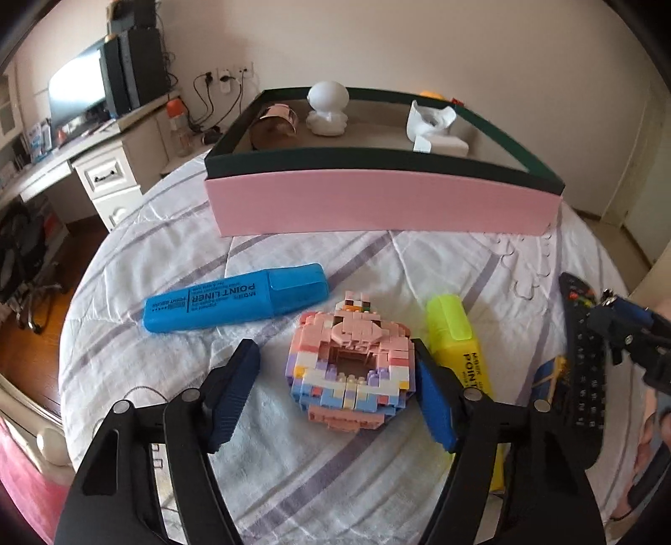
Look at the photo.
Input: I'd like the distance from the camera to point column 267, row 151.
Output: It's roughly 12.9cm from the lens.
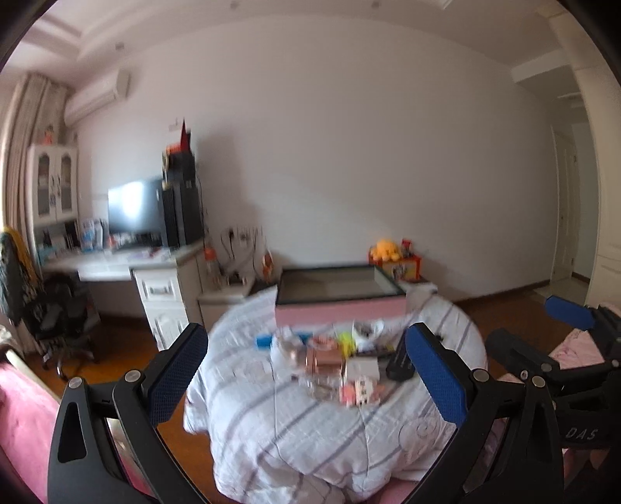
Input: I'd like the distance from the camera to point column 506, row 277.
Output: It's roughly 178.5cm from the lens.
